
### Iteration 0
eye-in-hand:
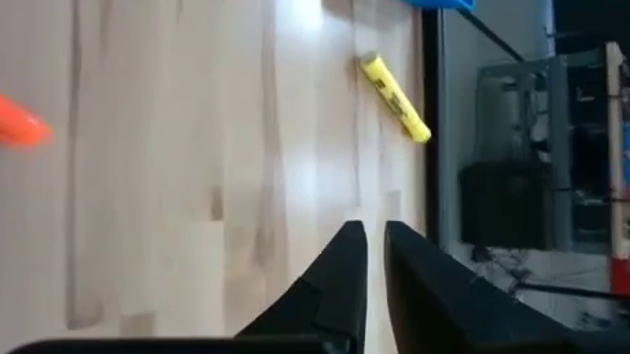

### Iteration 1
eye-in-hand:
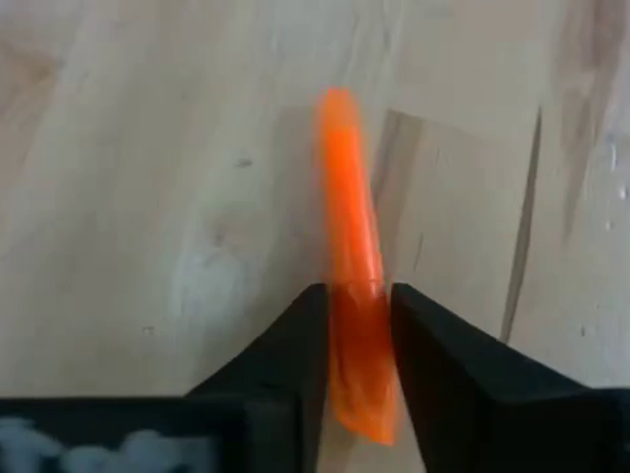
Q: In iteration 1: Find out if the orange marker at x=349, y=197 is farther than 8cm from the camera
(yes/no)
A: yes
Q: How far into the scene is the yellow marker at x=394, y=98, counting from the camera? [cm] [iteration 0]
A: 41cm
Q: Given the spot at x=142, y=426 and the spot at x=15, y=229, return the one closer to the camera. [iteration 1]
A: the spot at x=142, y=426
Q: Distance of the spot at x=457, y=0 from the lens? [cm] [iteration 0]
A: 43cm
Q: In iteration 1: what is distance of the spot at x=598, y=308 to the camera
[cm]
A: 11cm
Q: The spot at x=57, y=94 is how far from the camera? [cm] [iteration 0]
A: 20cm
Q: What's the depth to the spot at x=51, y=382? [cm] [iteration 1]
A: 10cm
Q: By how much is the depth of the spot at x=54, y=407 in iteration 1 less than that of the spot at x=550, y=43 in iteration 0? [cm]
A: 426cm
